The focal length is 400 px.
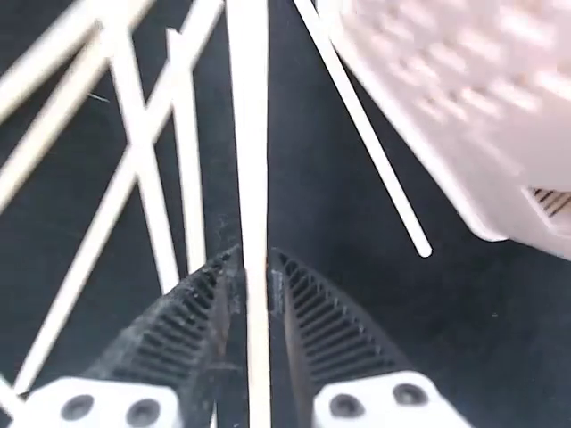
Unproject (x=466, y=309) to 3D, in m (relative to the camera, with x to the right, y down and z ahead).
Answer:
(0.094, 0.051, 0.206)

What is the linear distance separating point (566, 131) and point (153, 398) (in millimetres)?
113

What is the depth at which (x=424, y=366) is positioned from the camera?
0.21 m

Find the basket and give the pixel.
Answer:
(464, 99)

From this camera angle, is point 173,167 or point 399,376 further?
point 173,167

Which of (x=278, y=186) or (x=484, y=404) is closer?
(x=278, y=186)

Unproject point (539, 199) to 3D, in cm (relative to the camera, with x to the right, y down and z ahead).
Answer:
(8.9, -0.3, 14.0)

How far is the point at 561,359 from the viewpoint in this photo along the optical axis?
21.8 cm

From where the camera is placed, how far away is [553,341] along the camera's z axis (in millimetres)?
216

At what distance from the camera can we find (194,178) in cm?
17.8

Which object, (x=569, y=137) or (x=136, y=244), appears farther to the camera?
(x=136, y=244)

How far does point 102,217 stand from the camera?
6.96 inches

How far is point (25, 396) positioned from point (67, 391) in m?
0.14

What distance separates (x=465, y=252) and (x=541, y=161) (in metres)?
0.09

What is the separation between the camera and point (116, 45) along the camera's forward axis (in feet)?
0.54

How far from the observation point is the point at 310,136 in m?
0.18

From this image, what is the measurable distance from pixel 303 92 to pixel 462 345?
0.15 metres

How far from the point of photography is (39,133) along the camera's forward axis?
16.9 cm
